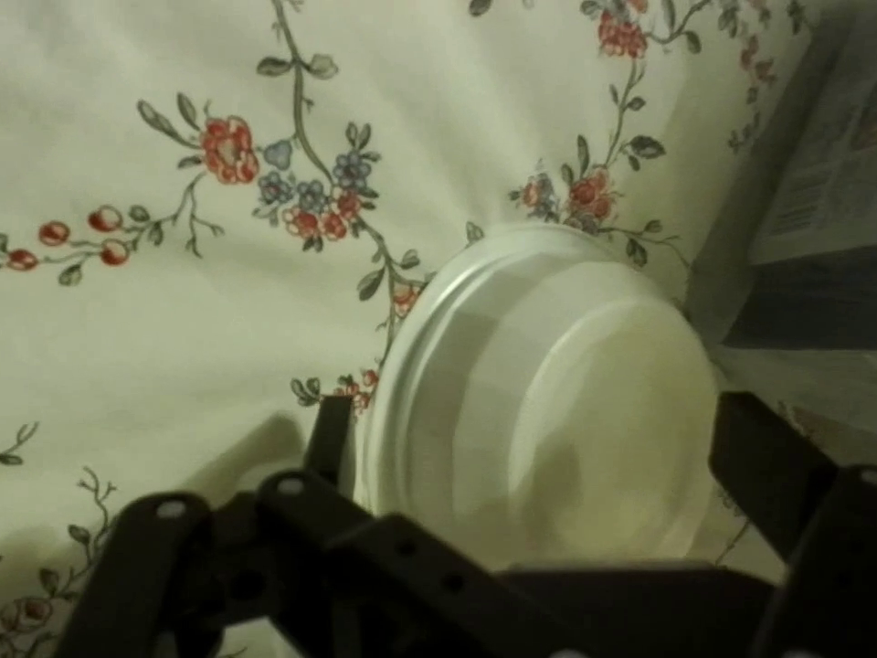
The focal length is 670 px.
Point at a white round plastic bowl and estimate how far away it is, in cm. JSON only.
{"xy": [536, 435], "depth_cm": 16.2}
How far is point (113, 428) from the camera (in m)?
0.15
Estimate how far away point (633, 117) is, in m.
0.22
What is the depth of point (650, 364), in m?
0.18
